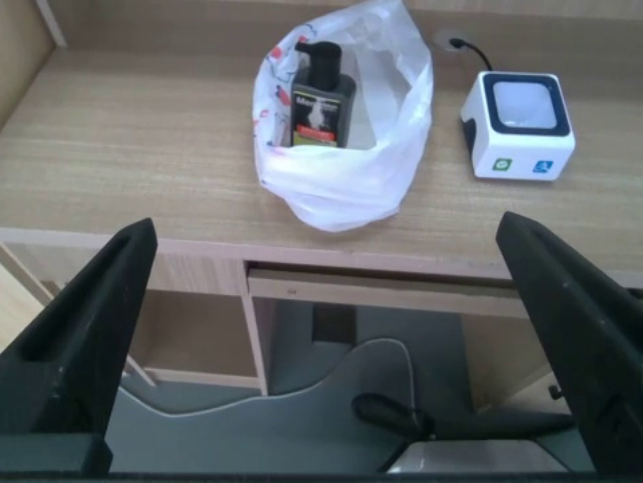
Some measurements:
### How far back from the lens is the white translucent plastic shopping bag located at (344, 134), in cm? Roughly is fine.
49

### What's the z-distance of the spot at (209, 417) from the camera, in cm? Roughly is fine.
101

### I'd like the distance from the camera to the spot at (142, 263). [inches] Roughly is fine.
5

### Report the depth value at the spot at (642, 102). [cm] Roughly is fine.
64

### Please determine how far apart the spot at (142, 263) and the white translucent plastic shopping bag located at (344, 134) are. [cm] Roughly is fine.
40

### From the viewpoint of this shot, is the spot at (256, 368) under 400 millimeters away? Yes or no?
no

